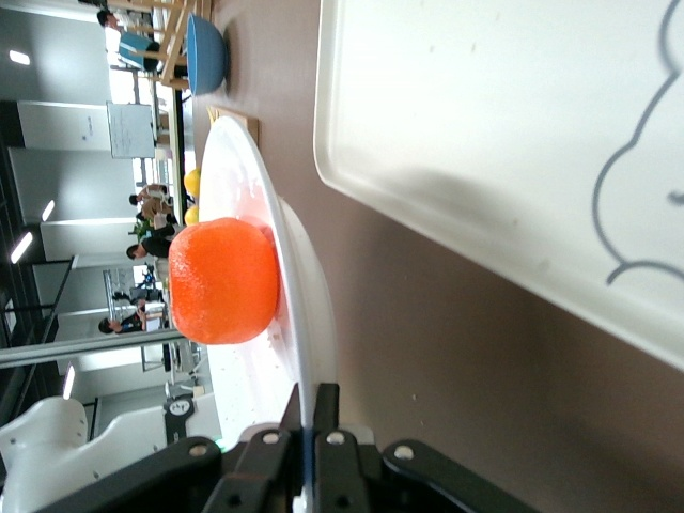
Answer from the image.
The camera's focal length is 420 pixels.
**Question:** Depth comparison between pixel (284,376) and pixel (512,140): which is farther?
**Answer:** pixel (284,376)

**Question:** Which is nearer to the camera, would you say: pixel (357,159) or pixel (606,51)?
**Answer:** pixel (606,51)

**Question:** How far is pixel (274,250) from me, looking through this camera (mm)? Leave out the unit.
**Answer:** 209

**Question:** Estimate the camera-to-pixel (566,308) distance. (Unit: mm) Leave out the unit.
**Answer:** 157

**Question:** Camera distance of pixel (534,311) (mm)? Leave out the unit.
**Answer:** 177

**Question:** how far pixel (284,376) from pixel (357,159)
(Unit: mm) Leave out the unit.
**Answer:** 166

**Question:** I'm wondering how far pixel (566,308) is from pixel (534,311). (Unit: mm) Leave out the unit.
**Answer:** 21

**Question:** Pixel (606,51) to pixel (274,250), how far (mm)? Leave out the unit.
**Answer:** 157

